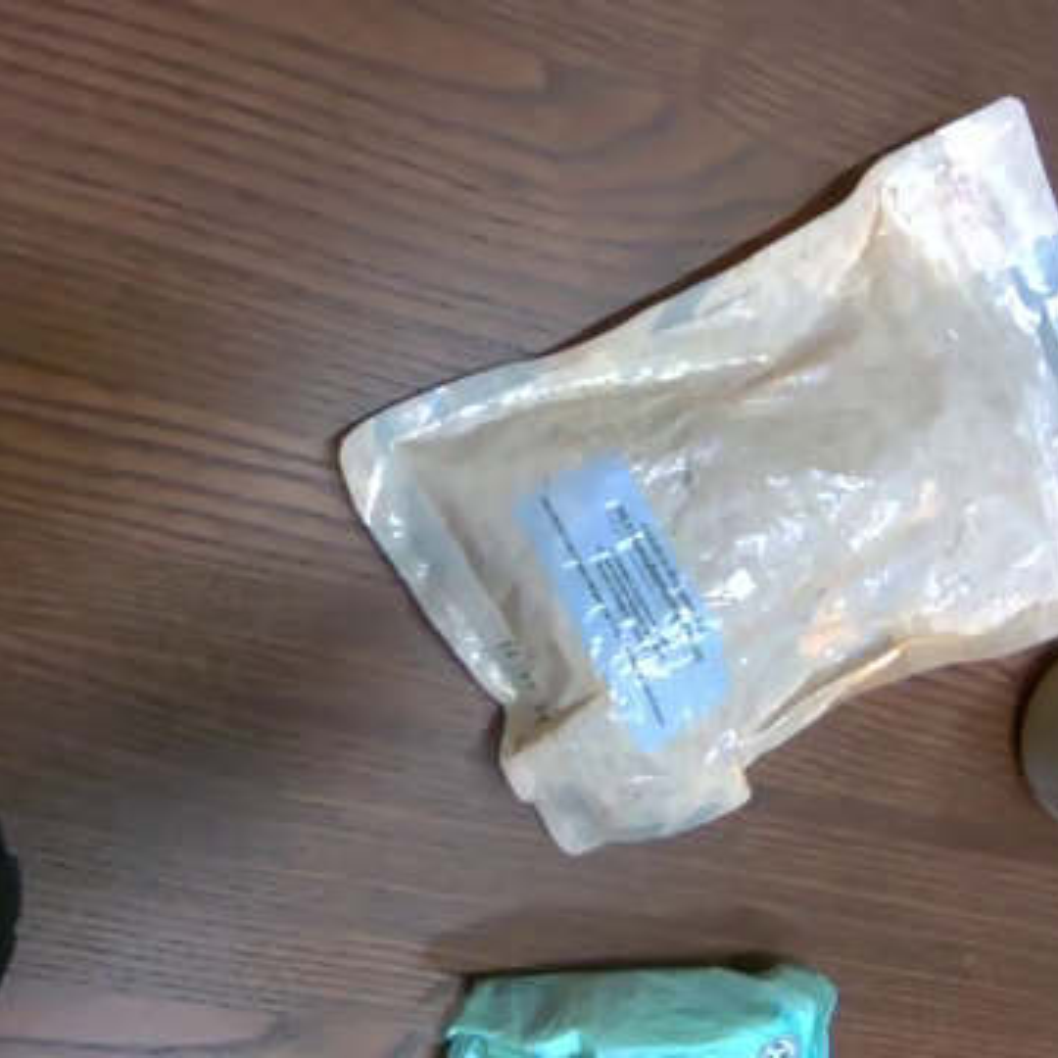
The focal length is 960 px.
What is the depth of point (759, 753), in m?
0.282
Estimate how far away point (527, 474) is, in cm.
26.3
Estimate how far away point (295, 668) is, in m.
0.268
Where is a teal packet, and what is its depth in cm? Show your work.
Pixel: (712, 1012)
Opposite edges: (459, 1012), (830, 1012)
Span in the image = 830 - 459 = 371 px
Actual span ≈ 11.2 cm
Distance from the camera = focal length * actual span / span in the image = 960 * 11.2 / 371 = 29.0 cm
